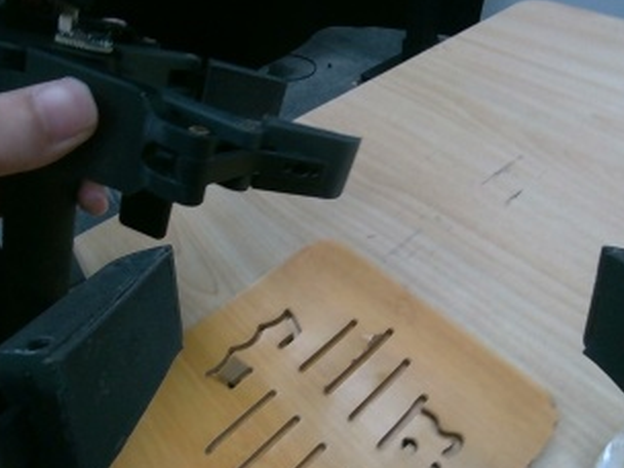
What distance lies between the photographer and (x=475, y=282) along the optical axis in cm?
22.6

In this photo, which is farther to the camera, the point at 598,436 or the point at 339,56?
the point at 339,56

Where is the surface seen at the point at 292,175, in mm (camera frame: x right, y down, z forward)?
(-6, -19, 149)

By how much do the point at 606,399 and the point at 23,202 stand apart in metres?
0.234

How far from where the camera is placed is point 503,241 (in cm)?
24.3

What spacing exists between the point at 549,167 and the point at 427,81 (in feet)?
0.449

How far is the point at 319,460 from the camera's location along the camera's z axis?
16.6 centimetres

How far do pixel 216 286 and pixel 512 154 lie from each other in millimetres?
210

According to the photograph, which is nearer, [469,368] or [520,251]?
[469,368]

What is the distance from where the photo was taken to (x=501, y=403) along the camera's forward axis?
6.72 inches

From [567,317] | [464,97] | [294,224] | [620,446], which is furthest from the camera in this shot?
[464,97]

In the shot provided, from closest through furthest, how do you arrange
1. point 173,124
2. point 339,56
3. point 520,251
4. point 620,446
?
point 173,124 → point 620,446 → point 520,251 → point 339,56

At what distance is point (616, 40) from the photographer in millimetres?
393

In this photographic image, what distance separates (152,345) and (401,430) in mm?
124

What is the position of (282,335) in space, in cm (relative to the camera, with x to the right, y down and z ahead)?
(-1.3, 4.6, 20.4)

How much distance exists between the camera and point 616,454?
15.9cm

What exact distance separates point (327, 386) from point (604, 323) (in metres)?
0.124

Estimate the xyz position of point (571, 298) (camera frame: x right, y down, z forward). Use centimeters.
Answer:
(12.9, 3.2, 21.3)

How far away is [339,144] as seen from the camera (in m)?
0.150

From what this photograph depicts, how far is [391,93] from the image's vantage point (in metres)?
0.363

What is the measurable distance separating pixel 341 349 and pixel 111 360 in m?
0.138

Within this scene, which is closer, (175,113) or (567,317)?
(175,113)

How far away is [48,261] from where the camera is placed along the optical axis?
164mm
